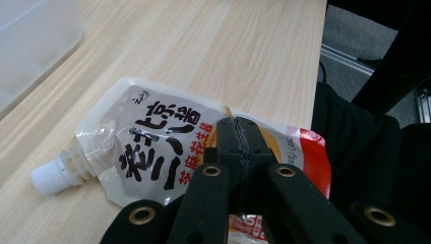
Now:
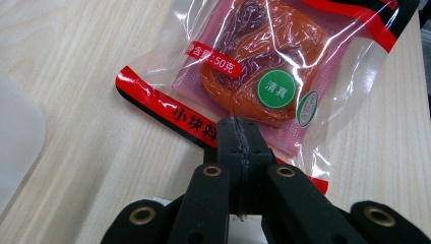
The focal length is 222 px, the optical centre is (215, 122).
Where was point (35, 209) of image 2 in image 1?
[67, 74]
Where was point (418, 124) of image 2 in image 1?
[309, 72]
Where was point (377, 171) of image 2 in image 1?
[277, 90]
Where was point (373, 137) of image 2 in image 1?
[278, 74]
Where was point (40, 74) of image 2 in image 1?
[80, 14]
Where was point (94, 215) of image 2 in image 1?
[99, 81]
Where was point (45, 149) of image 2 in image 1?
[77, 48]
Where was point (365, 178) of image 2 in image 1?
[268, 92]
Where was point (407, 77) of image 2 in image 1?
[308, 49]
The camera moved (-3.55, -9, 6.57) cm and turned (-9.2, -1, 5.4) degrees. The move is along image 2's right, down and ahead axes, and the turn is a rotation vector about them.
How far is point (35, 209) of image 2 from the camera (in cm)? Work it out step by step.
Same point in image 1: (67, 74)
Lens distortion: small
Corrected for the turn = (67, 74) rotated by (9.2, 1, -5.4) degrees = (61, 51)
Shift in y = 51 - 209 = -158 px
Pixels from centre = 51 - 122 = -71 px
Depth = (focal length · move down - pixels from centre · move ahead) / shift = (222 · (-9) - (-71) · 6.57) / (-158) = (-1998 - (-466.47)) / (-158) = -1531.53 / (-158) = 9.7 cm
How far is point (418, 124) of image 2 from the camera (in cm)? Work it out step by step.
Same point in image 1: (309, 72)
Lens distortion: small
Corrected for the turn = (309, 72) rotated by (9.2, 1, -5.4) degrees = (312, 23)
Shift in x = 312 - 418 = -106 px
Pixels from centre = 312 - 215 = 97 px
Depth = (focal length · move right - pixels from centre · move ahead) / shift = (222 · (-3.55) - 97 · 6.57) / (-106) = (-788.1 - 637.29) / (-106) = -1425.39 / (-106) = 13.4 cm
